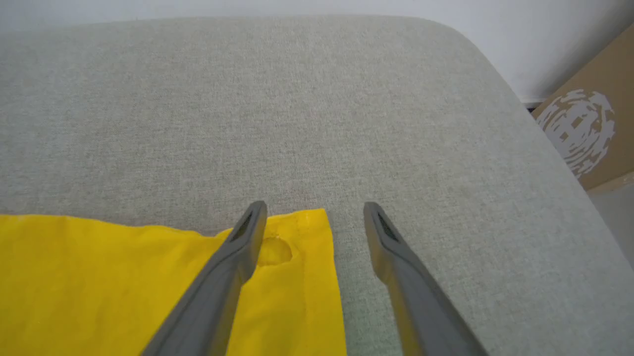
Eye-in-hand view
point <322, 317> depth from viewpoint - 4.5 inches
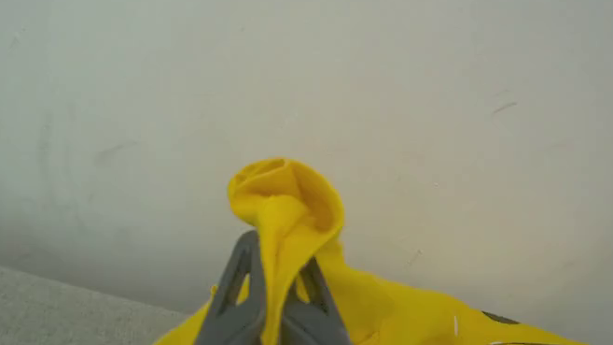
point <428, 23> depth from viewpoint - 9.6 inches
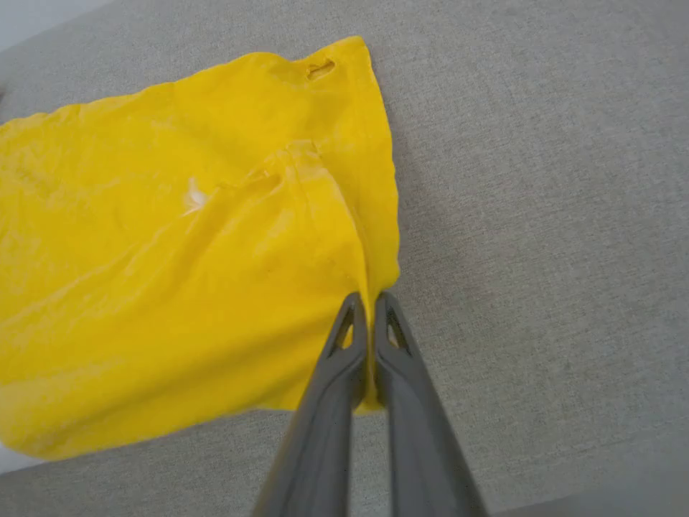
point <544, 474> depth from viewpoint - 6.0 inches
